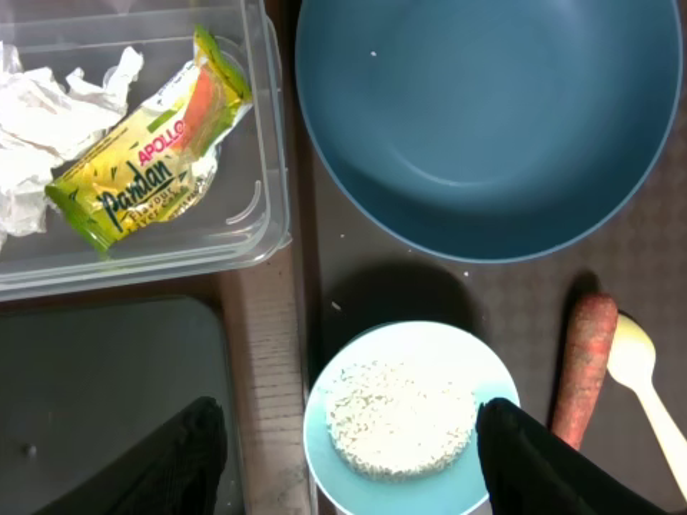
Considering only the image's vertical axis, to reach the pale yellow spoon at (x=654, y=401), which way does the dark blue plate at (x=490, y=115) need to move?
[A] up
[B] down
B
Would the gripper's fingertips pass the yellow-green wrapper at (x=153, y=149) on a forward move of 0.094 metres?
[A] Yes
[B] No
B
For reaching the yellow-green wrapper at (x=153, y=149), does the pale yellow spoon at (x=654, y=401) go up or down in the picture?
[A] down
[B] up
B
Does a 0.4 metres forward stroke of the gripper carry the fingertips past the dark blue plate at (x=490, y=115)?
[A] No
[B] Yes
B
The orange carrot at (x=583, y=364) won't move. To reach it, does the dark blue plate at (x=490, y=115) go up or down in the image?
[A] up
[B] down
B
Tell me if the fingertips are on the left or right side of the yellow-green wrapper at (x=153, y=149) as seen in the image.
[A] right
[B] left
A
